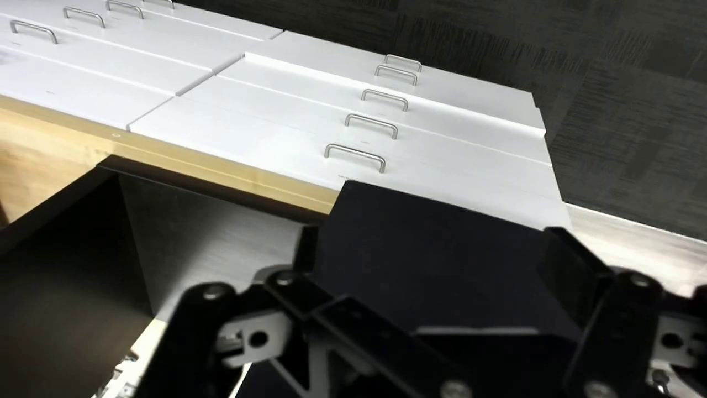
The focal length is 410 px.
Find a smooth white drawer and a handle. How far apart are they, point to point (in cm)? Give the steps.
Smooth white drawer: pixel (295, 51), depth: about 110.6 cm
Handle: pixel (342, 148), depth: about 70.8 cm
Difference across the image: about 34.5 cm
Depth difference = 110.6 - 70.8 = 39.8 cm
Straight-line distance = sqrt(difference across the image^2 + depth difference^2) = sqrt(34.5^2 + 39.8^2) = 52.7 cm
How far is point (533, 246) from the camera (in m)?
0.50
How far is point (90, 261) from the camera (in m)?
0.62
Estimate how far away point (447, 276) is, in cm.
42.8
